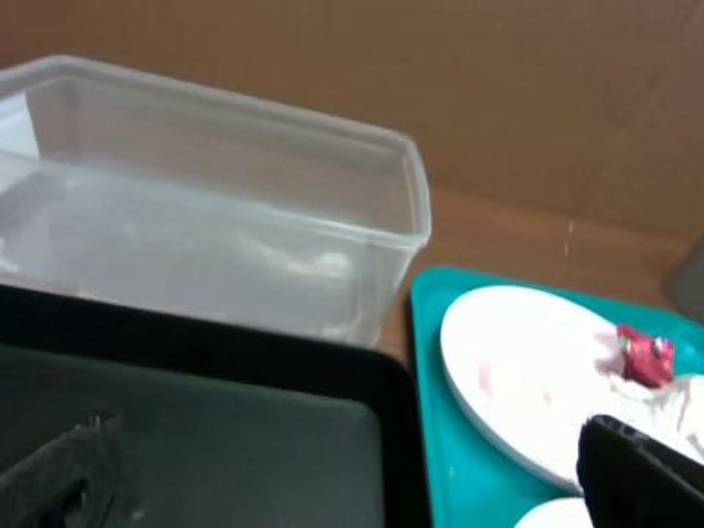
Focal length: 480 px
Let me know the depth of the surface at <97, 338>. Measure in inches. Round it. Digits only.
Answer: 11
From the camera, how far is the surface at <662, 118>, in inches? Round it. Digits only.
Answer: 22
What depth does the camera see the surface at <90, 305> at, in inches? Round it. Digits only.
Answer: 10
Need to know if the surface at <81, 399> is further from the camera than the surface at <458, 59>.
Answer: no
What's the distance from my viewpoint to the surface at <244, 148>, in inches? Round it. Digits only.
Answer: 17
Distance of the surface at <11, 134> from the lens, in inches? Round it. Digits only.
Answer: 14
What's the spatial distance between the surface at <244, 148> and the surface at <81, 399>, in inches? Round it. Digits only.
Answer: 10
